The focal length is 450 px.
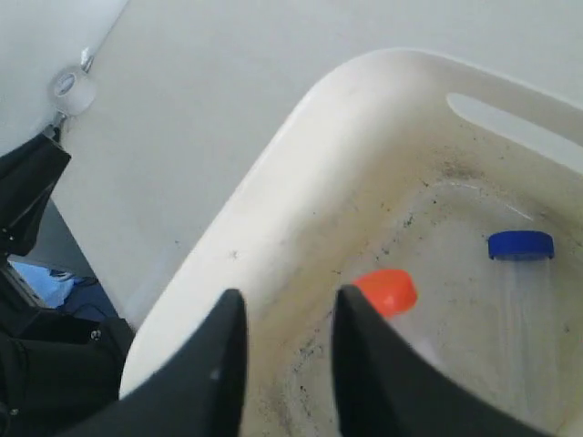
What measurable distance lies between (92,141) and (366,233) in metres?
0.43

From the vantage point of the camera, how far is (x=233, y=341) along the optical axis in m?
0.10

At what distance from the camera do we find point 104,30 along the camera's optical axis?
0.68 metres

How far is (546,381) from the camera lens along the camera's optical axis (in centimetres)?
25.3

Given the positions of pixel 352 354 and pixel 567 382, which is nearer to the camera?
pixel 352 354

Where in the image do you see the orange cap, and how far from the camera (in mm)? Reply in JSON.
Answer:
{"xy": [387, 291], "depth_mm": 306}

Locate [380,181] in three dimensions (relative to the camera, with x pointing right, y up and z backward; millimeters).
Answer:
(61, 13, -303)

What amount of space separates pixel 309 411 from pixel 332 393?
2.2cm

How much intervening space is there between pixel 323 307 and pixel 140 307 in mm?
203

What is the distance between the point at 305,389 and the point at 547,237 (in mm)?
191

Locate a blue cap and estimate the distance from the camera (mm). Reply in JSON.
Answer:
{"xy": [519, 244], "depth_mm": 272}

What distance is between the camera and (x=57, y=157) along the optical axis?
32.6 cm

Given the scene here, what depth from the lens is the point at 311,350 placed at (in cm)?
33.4

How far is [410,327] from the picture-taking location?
0.987ft

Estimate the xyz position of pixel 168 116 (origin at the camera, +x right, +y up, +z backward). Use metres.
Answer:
(-0.143, 0.099, -0.530)

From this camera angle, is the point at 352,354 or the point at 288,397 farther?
the point at 288,397

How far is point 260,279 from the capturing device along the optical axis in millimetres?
285

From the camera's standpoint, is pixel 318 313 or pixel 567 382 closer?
pixel 567 382

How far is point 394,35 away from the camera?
1.302 feet
